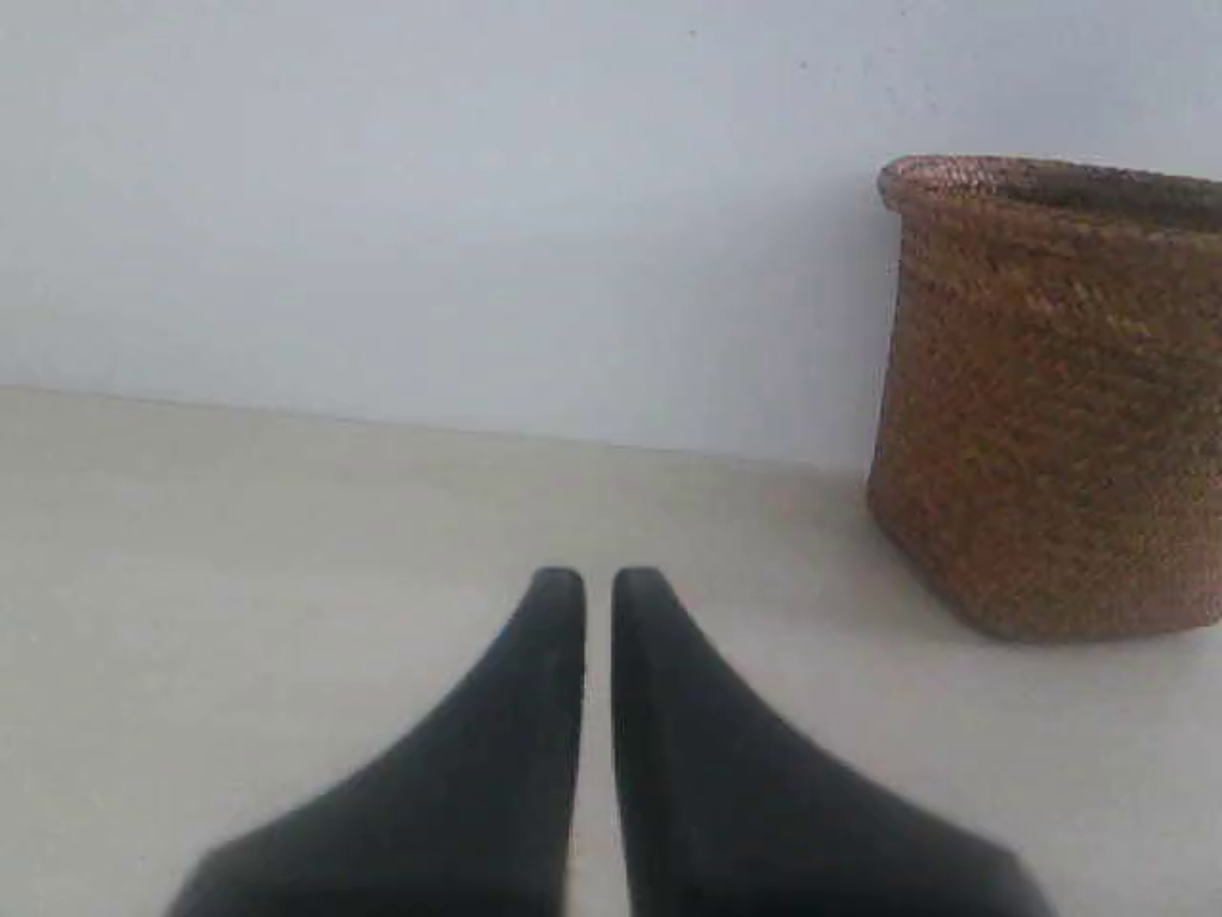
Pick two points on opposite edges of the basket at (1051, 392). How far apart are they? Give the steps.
Actual size ≈ 28.6 cm
Edges: (1044, 161), (1044, 640)
Size in the image = 640 − 161 = 479 px
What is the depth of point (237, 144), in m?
0.60
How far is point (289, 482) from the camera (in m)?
0.60
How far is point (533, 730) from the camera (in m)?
0.07
